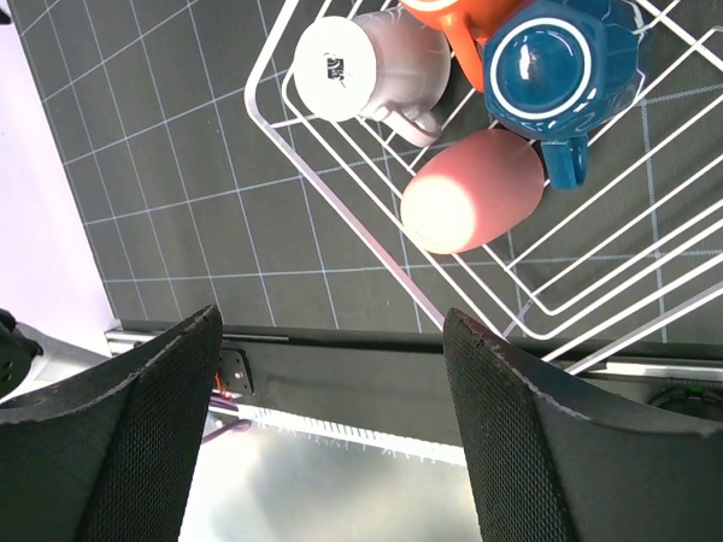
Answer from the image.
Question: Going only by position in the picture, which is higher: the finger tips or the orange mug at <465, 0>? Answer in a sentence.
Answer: In the picture, the orange mug at <465, 0> appears higher than the finger tips.

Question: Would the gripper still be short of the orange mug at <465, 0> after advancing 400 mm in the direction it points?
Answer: no

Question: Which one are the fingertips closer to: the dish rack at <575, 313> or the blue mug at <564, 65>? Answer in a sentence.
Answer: The blue mug sits closer.

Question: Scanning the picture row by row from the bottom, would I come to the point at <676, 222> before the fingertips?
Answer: No.

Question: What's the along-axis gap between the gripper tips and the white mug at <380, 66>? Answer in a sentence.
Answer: That'd be 207 mm.

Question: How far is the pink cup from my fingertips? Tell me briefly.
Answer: Something like 168 mm.

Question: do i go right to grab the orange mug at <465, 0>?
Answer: yes

